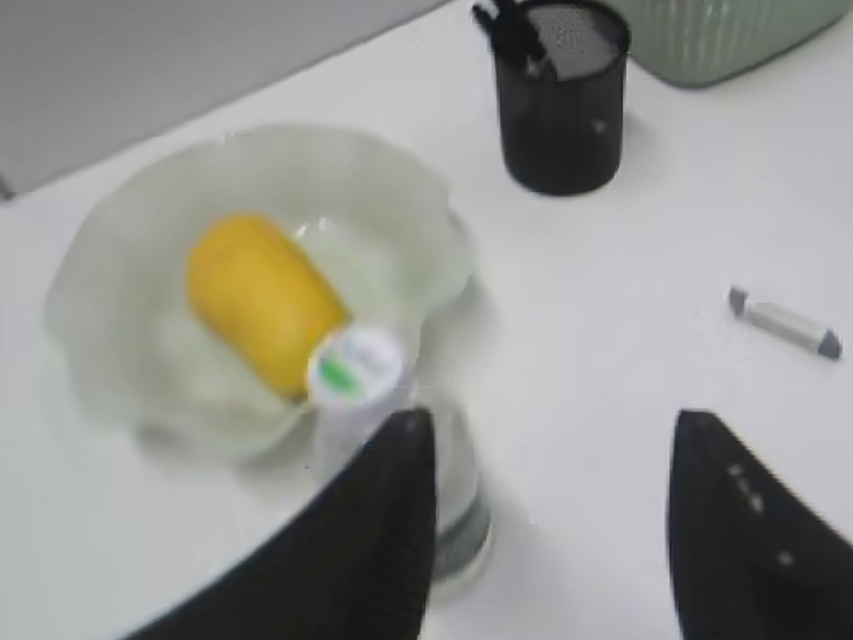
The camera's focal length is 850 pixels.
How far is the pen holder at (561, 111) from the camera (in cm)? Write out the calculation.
Real size ≈ 7.2 cm
Edges: (498, 90), (622, 100)
Size in the image = sqrt((622 - 498)^2 + (100 - 90)^2) = 124 px
Distance from the camera = focal length * real size / size in the image = 850 * 7.2 / 124 = 49.4 cm
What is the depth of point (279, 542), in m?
0.083
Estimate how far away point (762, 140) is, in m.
0.553
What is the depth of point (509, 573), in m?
0.391
